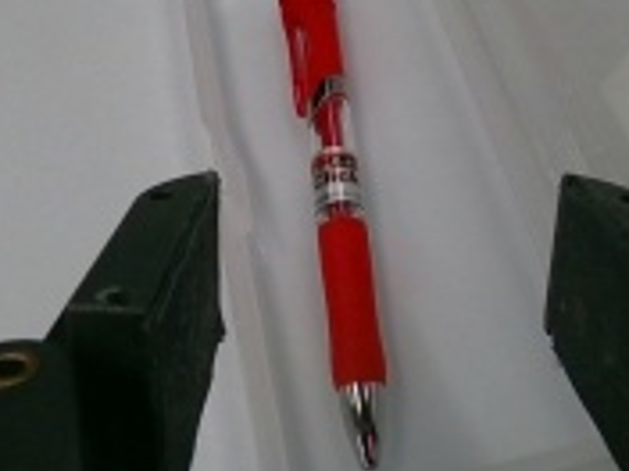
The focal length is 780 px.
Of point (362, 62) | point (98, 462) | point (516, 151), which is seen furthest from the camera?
point (362, 62)

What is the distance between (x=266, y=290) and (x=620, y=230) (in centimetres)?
11.1

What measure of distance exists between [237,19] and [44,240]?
0.086 metres

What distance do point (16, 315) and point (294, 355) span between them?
2.84 inches

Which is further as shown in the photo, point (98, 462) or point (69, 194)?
point (69, 194)

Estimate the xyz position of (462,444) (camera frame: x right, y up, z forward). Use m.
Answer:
(0.031, -0.043, 0.164)

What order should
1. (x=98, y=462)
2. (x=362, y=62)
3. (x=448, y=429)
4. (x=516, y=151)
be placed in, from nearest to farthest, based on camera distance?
(x=98, y=462) → (x=448, y=429) → (x=516, y=151) → (x=362, y=62)

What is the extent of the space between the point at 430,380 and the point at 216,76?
0.105 meters

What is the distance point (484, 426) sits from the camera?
16.5cm

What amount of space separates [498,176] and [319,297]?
5.3 cm

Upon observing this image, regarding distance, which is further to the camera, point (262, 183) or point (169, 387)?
point (262, 183)

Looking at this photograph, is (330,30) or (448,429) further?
(330,30)

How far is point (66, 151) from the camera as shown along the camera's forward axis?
21.7 cm

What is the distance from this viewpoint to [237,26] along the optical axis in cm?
22.9

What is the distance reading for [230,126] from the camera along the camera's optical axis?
211 mm

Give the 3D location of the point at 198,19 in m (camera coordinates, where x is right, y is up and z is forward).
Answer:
(-0.035, 0.065, 0.230)

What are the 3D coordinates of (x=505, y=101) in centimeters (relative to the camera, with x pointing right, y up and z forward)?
(5.0, 3.5, 20.1)

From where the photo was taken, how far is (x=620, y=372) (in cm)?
8.5

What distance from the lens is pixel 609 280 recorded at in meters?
0.087

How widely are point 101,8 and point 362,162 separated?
10.5 centimetres

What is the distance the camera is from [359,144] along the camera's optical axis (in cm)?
20.2

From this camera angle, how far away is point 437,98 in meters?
0.205

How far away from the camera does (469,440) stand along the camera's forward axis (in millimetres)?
164
